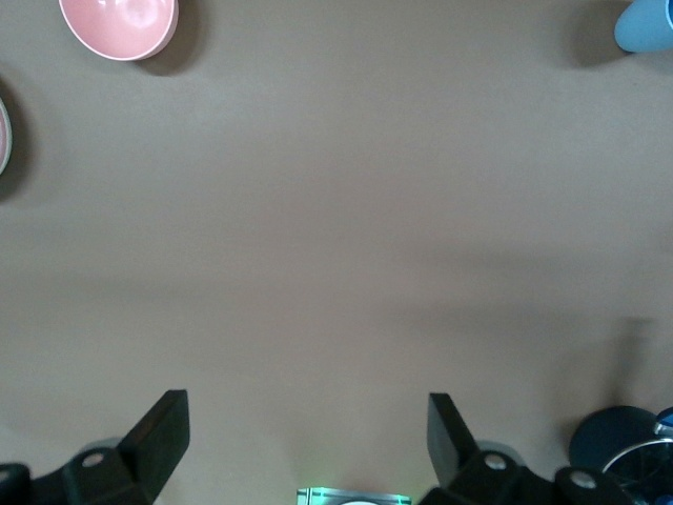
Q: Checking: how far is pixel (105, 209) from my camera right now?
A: 58.2 cm
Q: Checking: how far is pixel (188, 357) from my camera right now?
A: 63.3 cm
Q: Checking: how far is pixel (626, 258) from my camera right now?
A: 57.0 cm
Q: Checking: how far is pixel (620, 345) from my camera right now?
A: 60.1 cm
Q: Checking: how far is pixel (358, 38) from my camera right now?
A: 51.3 cm
